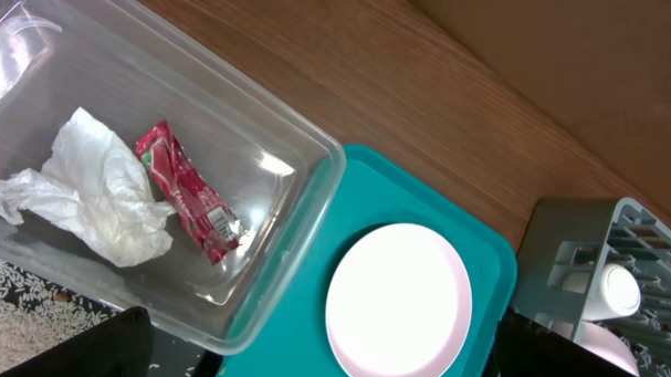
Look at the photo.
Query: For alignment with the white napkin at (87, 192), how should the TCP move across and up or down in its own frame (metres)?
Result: The gripper should go 0.191 metres left and 0.048 metres down.
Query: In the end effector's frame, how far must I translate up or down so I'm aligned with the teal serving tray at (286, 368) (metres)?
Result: It's 0.246 metres down in the gripper's frame.
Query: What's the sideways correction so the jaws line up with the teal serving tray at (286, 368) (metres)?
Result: Something like 0.041 metres left.
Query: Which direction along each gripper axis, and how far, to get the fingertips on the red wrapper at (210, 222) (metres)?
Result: In the gripper's frame, the offset from the fingertips to the red wrapper at (210, 222) is 0.104 metres left, 0.087 metres down and 0.208 metres forward.
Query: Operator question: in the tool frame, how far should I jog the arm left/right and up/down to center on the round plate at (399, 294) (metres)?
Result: The in-plane displacement from the gripper axis to the round plate at (399, 294) amounts to 0.084 metres right and 0.209 metres down.
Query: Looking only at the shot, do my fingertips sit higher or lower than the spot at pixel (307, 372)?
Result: In the shot, the fingertips appear higher than the spot at pixel (307, 372).
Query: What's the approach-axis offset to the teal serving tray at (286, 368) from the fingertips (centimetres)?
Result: 18.4 centimetres more.
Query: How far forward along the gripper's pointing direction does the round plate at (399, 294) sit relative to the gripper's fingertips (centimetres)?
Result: 25.5 centimetres ahead.
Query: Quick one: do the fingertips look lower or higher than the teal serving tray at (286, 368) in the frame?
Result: In the frame, the fingertips appear higher than the teal serving tray at (286, 368).
